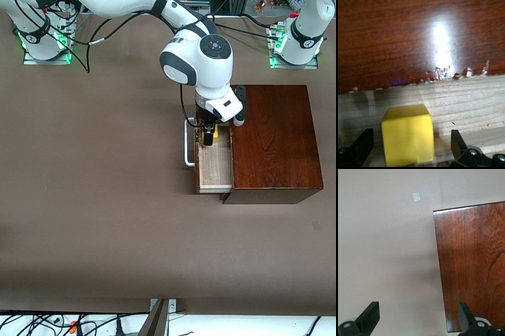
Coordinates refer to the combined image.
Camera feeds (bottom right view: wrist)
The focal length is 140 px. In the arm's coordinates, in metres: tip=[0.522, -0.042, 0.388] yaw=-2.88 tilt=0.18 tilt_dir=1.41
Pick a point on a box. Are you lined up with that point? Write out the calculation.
Box: pixel (488, 263)
Going straight down, the gripper lands at: (432, 244)
Error right in the image ≈ 0.149 m
Error up in the image ≈ -0.007 m
Image right, in the arm's axes = (cos(yaw), sin(yaw)) = (cos(-2.88), sin(-2.88)) = (-0.966, -0.259)
Image up, in the arm's axes = (-sin(yaw), cos(yaw)) = (0.259, -0.966)
Move = error right · image right + error up · image up = 0.149 · (-0.966, -0.259) + (-0.007) · (0.259, -0.966) = (-0.146, -0.032) m
New position = tip + move = (0.522, -0.042) + (-0.146, -0.032) = (0.376, -0.074) m
Length of the move = √((-0.146)² + (-0.032)²) = 0.149 m
Lined up (within 0.02 m)? 0.149 ≥ 0.02, so no
